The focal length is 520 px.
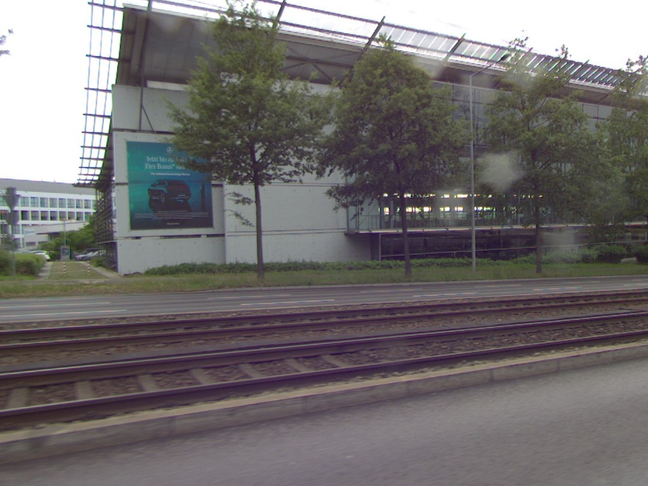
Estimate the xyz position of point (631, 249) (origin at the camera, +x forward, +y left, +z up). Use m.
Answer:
(49.02, -29.87, -0.57)

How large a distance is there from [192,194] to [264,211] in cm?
537

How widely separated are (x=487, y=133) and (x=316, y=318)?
25558mm

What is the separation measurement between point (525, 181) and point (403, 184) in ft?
27.1

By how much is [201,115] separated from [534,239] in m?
21.6

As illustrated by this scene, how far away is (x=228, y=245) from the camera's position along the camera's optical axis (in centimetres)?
3883

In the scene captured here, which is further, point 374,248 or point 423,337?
point 374,248

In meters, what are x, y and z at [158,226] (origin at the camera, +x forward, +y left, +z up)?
(38.03, 11.75, 1.17)

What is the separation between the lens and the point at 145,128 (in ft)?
124

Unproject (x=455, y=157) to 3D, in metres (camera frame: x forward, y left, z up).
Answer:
(27.18, -6.93, 4.31)

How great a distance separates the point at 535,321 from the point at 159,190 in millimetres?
32826

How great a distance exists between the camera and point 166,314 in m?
11.0

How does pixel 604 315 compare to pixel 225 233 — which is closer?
pixel 604 315

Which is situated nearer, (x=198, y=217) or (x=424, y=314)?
(x=424, y=314)

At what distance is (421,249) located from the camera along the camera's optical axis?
4481cm

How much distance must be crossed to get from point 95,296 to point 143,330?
9.23 m

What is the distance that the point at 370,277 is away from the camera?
2553 cm

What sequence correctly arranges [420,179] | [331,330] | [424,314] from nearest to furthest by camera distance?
[331,330], [424,314], [420,179]

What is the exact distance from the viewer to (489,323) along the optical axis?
9085mm

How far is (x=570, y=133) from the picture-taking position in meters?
28.1

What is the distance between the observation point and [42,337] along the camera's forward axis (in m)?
8.83

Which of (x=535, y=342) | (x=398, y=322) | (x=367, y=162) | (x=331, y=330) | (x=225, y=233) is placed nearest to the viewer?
(x=535, y=342)

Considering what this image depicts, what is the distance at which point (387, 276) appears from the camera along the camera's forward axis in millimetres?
25609
